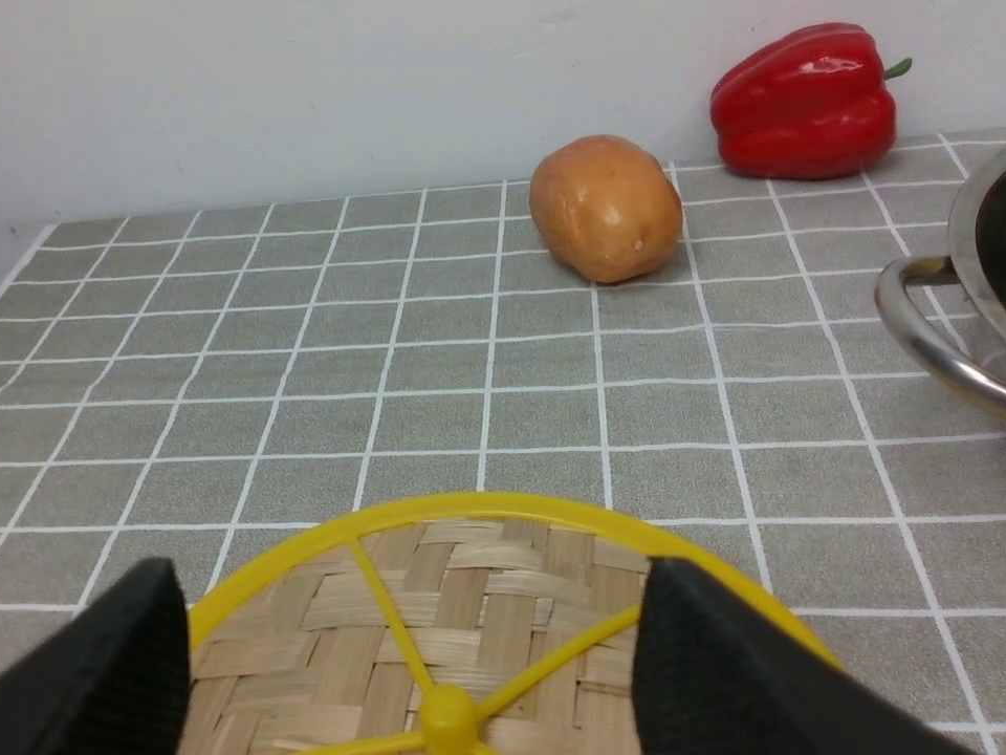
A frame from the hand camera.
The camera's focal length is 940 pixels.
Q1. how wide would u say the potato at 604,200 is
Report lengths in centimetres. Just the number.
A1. 6.4

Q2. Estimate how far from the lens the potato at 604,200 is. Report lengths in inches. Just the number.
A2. 17.5

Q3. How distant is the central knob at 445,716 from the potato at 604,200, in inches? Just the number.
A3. 11.4

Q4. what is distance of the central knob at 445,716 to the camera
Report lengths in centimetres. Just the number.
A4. 22.5

